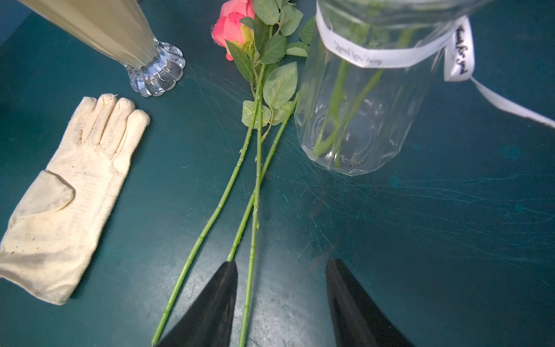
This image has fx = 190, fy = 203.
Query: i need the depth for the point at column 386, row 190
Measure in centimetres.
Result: 21 centimetres.
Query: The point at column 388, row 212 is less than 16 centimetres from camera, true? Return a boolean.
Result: False
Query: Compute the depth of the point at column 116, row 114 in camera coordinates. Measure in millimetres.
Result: 296 millimetres.
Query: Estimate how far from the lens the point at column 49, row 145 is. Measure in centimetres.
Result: 31 centimetres.
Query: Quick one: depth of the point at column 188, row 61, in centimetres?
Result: 32 centimetres.
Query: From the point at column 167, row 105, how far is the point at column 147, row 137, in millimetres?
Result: 53 millimetres.
